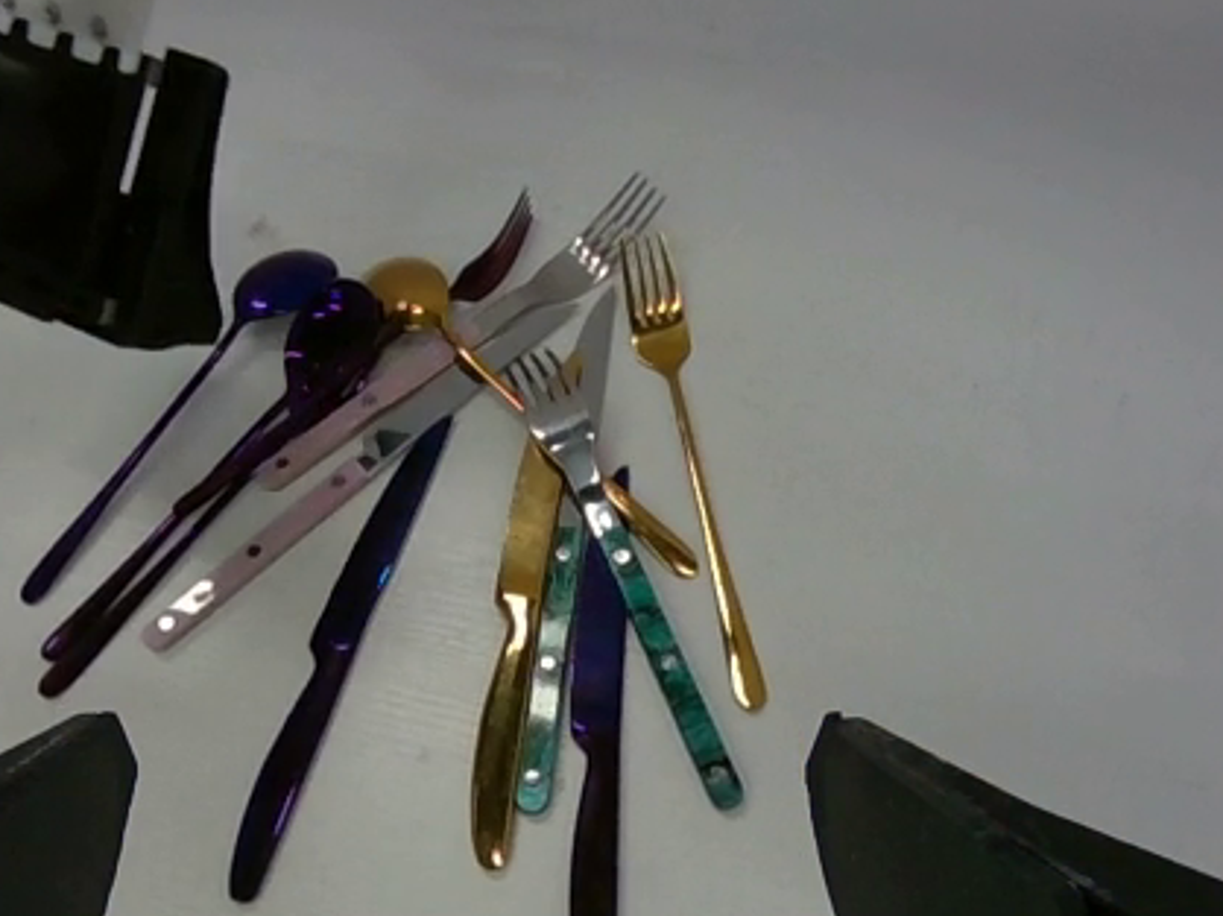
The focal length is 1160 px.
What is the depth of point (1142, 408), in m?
0.451
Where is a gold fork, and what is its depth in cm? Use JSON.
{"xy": [656, 308], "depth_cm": 49.8}
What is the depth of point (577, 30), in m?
0.571
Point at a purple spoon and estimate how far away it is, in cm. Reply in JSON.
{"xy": [285, 279], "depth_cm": 52.5}
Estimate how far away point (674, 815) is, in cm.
41.6
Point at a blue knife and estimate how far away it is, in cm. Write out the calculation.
Location: (364, 577)
Endpoints: (231, 895), (421, 438)
Size in pixels = sqrt((421 - 231)^2 + (895 - 438)^2) = 495 px
Actual size ≈ 19.9 cm
Distance = focal length * actual size / size in pixels = 1160 * 19.9 / 495 = 46.6 cm
